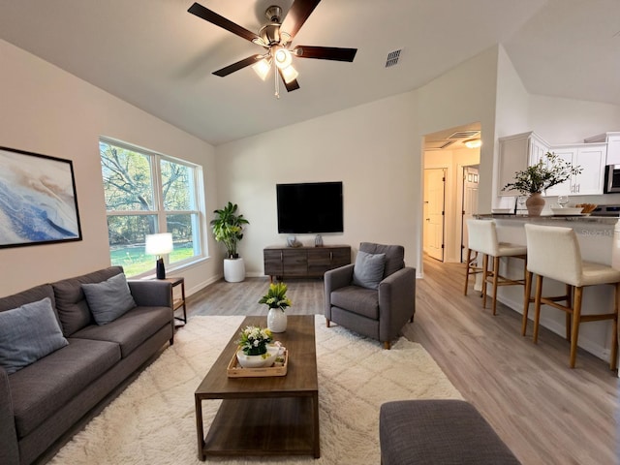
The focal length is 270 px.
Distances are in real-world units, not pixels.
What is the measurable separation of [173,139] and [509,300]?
5.22 meters

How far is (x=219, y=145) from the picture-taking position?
529 cm

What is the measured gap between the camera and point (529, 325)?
294cm

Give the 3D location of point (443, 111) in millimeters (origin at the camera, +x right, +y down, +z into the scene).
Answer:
(2198, -1990, 4387)

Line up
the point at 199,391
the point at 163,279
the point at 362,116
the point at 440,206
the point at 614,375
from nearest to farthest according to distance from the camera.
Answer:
the point at 199,391
the point at 614,375
the point at 163,279
the point at 362,116
the point at 440,206

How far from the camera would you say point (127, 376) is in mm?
2010

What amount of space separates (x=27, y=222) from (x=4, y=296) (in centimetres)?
56

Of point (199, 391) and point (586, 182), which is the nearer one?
point (199, 391)

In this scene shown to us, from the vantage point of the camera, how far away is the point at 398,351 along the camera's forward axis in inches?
96.3

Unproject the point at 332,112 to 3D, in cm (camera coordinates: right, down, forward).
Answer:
(43, -224, 499)

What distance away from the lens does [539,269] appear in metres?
2.42

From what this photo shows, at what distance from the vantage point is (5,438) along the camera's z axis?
1.21 m

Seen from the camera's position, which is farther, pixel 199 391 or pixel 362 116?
pixel 362 116

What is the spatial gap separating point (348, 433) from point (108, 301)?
2.18 metres

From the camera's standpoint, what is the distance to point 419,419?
3.49ft

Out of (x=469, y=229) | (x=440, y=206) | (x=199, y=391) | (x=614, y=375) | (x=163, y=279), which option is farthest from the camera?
(x=440, y=206)

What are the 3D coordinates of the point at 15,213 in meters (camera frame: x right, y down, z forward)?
(-2.20, -0.14, 1.99)

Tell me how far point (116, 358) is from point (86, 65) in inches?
98.3

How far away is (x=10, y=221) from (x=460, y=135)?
594 centimetres

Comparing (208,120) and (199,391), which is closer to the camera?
(199,391)

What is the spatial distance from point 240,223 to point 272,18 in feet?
11.5

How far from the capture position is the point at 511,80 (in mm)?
4066

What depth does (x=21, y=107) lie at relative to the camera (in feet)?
6.69
